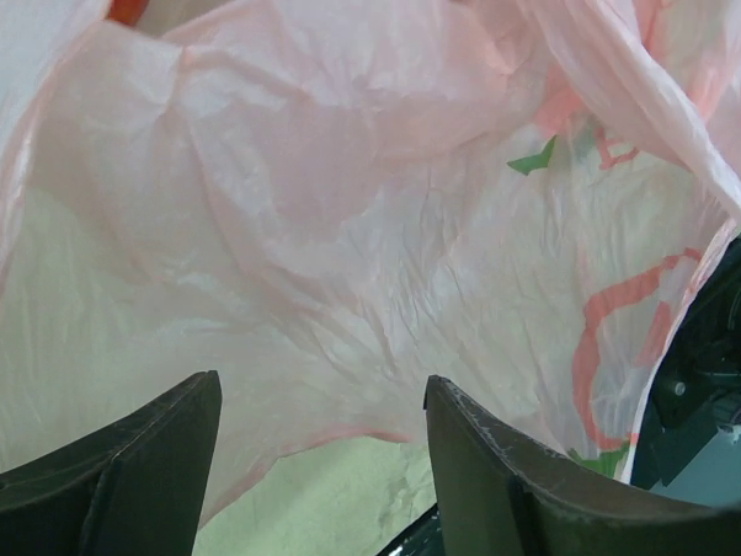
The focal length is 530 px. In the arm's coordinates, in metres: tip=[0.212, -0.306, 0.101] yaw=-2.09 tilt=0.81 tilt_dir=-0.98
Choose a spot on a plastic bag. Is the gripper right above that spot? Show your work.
Plastic bag: at (368, 258)
Spot straight below the gripper: (244, 332)
Error right in the picture ≈ 0.055 m
Error up in the picture ≈ 0.030 m
Picture right, in the arm's axes = (cos(yaw), sin(yaw)) = (cos(-2.09), sin(-2.09)) = (-0.496, -0.868)
Picture up, in the arm's axes = (-sin(yaw), cos(yaw)) = (0.868, -0.496)
Move = error right * picture right + error up * picture up = 0.055 * (-0.496, -0.868) + 0.030 * (0.868, -0.496) = (-0.001, -0.063) m
Target = tip + move = (0.212, -0.306) + (-0.001, -0.063) = (0.211, -0.369) m
Length of the move = sqrt((-0.001)^2 + (-0.063)^2) = 0.063 m
Lined up (within 0.02 m)? 0.063 >= 0.02, so no
